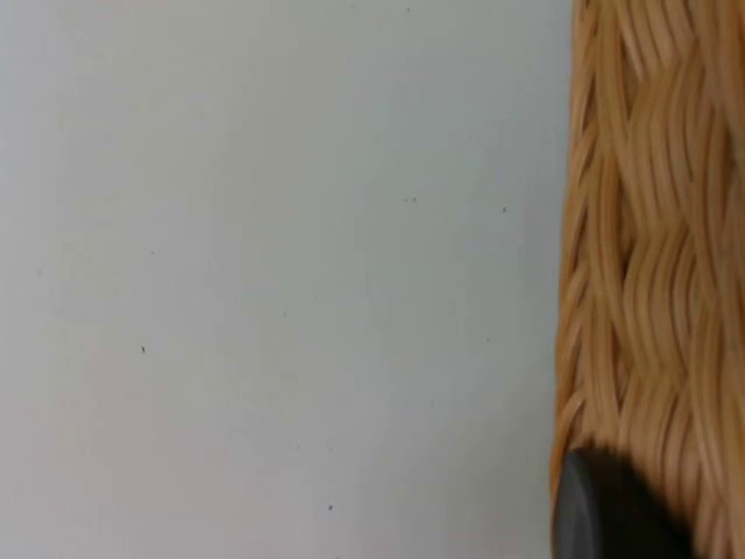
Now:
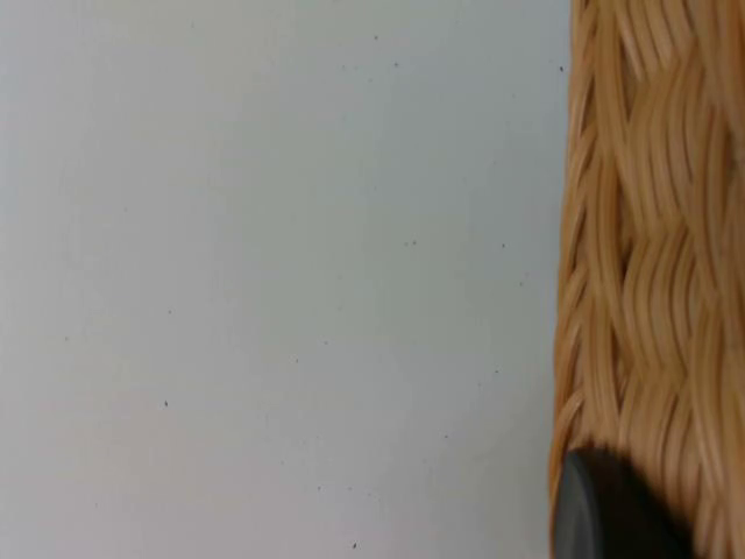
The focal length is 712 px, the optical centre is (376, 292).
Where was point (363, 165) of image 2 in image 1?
[357, 130]
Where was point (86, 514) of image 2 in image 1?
[40, 478]
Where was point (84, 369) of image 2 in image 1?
[45, 325]
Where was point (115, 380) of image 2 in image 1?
[79, 339]
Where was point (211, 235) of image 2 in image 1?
[190, 192]
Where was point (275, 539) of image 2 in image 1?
[239, 515]
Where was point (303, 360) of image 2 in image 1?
[280, 330]
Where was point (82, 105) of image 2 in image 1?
[58, 39]
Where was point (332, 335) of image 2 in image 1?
[312, 307]
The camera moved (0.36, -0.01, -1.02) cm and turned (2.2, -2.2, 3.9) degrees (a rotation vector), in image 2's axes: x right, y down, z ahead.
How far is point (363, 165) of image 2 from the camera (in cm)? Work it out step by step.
Same point in image 1: (357, 130)
Lens distortion: small
Without the rotation = (357, 130) rotated by (-2.2, 2.2, -3.9) degrees = (374, 159)
Shift in x = 374 - 363 = 11 px
Pixels from centre = 374 - 376 = -2 px
Depth = (focal length · move right - pixels from centre · move ahead) / shift = (712 · 0.36 - (-2) · (-1.02)) / 11 = (256.32 - 2.04) / 11 = 254.28 / 11 = 23.1 cm
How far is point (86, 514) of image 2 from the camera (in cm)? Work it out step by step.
Same point in image 1: (40, 478)
Lens distortion: small
Without the rotation = (40, 478) rotated by (-2.2, 2.2, -3.9) degrees = (83, 526)
Shift in y = 526 - 514 = 12 px
Pixels from centre = 526 - 292 = 234 px
Depth = (focal length · move down - pixels from centre · move ahead) / shift = (712 · (-0.01) - 234 · (-1.02)) / 12 = (-7.12 - (-238.68)) / 12 = 231.56 / 12 = 19.3 cm
